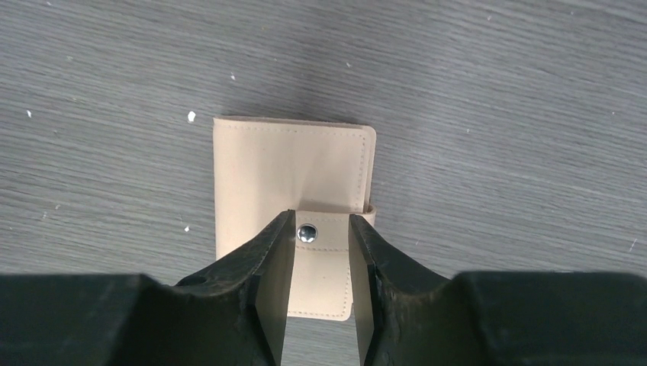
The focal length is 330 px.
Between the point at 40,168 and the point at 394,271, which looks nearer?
the point at 394,271

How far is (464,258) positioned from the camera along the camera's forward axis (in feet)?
0.63

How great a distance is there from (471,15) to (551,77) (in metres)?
0.05

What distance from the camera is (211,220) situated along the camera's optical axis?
181 millimetres

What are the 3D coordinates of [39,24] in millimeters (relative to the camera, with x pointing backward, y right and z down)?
(-152, -133, -74)

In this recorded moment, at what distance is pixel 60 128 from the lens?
16.5 cm

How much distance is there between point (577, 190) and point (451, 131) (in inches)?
3.21

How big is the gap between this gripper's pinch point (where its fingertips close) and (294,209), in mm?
17

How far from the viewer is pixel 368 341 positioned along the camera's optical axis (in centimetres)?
7.7

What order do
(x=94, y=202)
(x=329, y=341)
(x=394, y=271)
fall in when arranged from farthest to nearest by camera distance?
(x=329, y=341) > (x=94, y=202) > (x=394, y=271)

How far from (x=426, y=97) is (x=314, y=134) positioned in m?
0.06

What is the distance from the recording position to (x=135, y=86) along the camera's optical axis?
16.0 cm

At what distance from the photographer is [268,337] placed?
0.280 feet

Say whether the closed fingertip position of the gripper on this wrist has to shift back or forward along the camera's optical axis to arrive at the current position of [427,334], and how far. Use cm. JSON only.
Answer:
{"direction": "back", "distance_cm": 10.4}

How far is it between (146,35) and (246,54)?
4.7cm

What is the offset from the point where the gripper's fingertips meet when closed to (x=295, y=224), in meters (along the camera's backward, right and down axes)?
(-0.002, -0.011, 0.002)

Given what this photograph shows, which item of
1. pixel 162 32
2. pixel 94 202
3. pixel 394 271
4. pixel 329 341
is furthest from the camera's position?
pixel 329 341

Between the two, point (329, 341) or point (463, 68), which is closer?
point (463, 68)

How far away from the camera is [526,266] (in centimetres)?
19.4

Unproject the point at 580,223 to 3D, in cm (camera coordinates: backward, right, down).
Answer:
(-18.7, 14.6, 2.3)

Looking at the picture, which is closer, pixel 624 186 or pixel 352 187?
pixel 352 187

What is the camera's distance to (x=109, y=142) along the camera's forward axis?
0.551ft

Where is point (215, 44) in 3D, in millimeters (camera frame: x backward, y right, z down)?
(-156, -52, -66)

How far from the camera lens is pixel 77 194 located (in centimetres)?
17.5

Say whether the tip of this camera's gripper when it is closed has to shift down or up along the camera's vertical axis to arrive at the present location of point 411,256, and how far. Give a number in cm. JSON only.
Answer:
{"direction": "down", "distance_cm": 2.5}

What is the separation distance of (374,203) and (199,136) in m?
0.10

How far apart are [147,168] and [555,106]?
0.21 m
